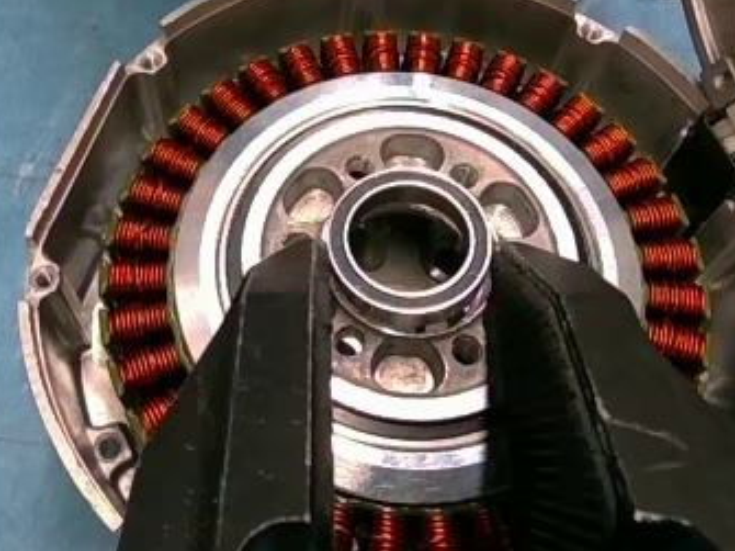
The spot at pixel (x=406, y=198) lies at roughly 4.1 inches from the camera.
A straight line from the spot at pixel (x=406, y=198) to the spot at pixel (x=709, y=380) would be 1.7 inches long.
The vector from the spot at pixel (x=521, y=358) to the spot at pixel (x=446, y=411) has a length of 0.4 inches.
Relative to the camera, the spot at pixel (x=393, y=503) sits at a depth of 3.5 inches.
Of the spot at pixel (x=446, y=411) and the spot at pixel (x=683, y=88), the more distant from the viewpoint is the spot at pixel (x=683, y=88).
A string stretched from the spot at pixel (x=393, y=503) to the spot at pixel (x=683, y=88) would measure 2.7 inches.
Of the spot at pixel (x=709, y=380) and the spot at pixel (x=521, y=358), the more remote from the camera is the spot at pixel (x=709, y=380).
